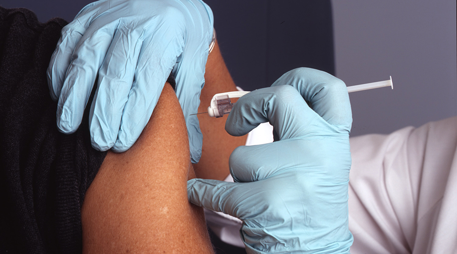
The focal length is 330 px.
Quick question, how long is the syringe at pixel (x=226, y=103) in centimeters? Roughly is fine.
=> about 14 cm
Please compute the straight-line distance between the syringe at pixel (x=226, y=103) and the syringe plunger at pixel (x=370, y=86). (in centimeters) Roughly is fine.
=> about 9 cm
Tell me the distance between the camera and the syringe plunger. (in centimeters) Roughly is fine.
=> about 21 cm
